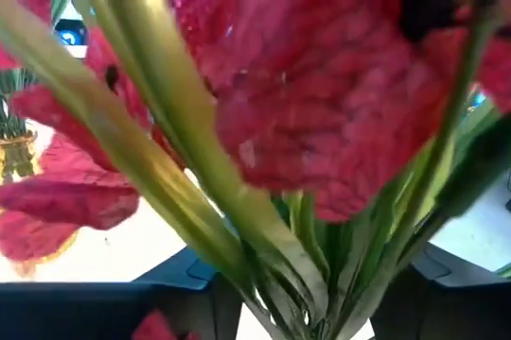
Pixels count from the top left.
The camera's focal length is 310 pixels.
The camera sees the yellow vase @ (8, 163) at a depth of 0.243 meters.
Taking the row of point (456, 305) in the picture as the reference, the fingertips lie above it.
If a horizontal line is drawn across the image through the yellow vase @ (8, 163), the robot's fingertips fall below it.
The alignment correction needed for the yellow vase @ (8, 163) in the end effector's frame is 0.225 meters to the left and 0.027 meters down.
